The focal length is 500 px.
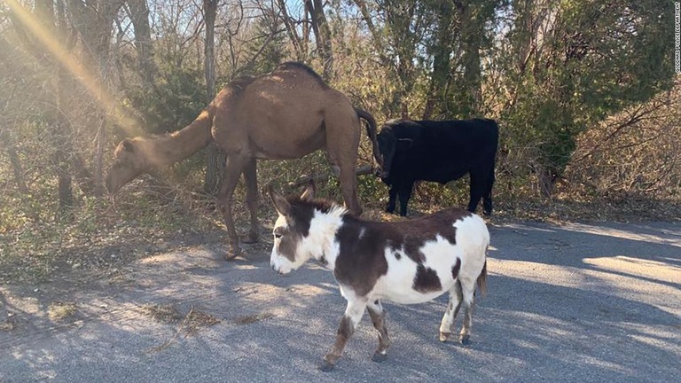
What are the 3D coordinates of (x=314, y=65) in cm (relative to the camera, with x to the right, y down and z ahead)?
(-53, -257, 1012)

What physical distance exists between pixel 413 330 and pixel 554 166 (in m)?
8.02

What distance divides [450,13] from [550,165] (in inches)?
162

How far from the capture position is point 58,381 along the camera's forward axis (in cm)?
358

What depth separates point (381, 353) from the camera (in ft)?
12.9

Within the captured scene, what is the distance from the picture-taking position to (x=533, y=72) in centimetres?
1076

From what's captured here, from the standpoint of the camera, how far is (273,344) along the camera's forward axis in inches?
164

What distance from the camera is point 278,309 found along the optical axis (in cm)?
496

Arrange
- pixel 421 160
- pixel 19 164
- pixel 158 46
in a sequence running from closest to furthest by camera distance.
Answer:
pixel 19 164 → pixel 421 160 → pixel 158 46

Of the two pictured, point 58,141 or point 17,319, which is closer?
point 17,319

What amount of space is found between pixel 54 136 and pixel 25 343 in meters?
3.59

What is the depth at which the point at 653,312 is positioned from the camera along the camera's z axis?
4.99 metres

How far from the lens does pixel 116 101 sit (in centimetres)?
833

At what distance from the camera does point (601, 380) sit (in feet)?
12.0

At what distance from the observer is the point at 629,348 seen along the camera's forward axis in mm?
4168

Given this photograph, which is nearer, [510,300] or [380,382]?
[380,382]

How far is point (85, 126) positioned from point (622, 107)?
396 inches

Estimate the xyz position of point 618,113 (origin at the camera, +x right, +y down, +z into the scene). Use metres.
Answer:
(6.19, -1.73, 11.09)

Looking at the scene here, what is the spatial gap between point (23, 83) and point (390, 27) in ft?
20.3

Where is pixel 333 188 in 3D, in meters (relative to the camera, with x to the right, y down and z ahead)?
(-0.13, -0.06, 9.42)

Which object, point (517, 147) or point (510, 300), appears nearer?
point (510, 300)

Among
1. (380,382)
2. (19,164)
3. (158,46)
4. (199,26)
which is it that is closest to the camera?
(380,382)

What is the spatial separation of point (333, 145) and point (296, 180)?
100 inches
